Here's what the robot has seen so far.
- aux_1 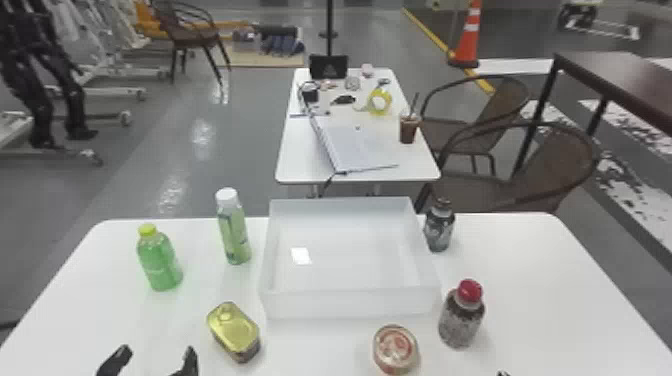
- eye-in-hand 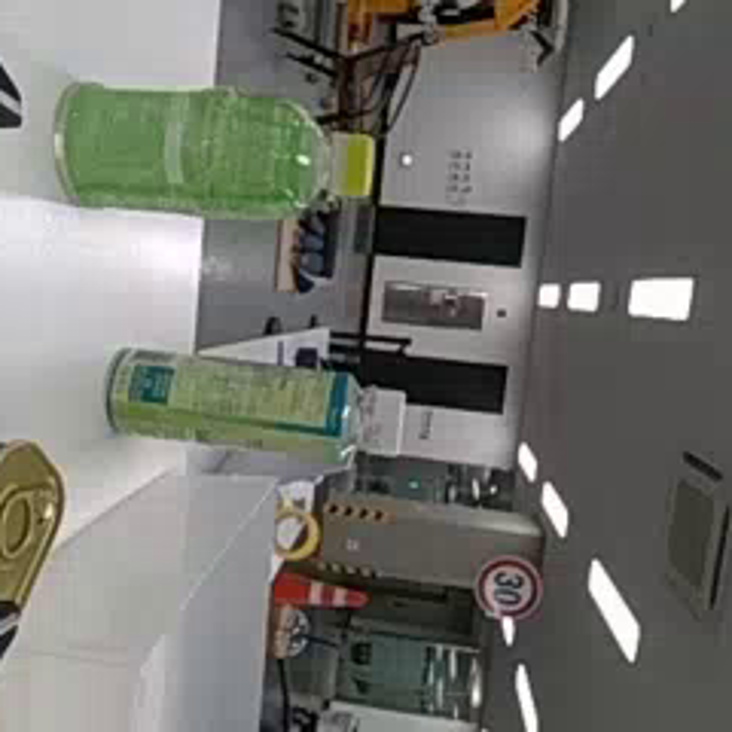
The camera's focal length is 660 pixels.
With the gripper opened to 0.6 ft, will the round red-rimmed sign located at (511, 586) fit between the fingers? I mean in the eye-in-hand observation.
no

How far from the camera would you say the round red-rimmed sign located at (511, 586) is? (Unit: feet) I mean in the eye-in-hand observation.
approx. 15.3 ft

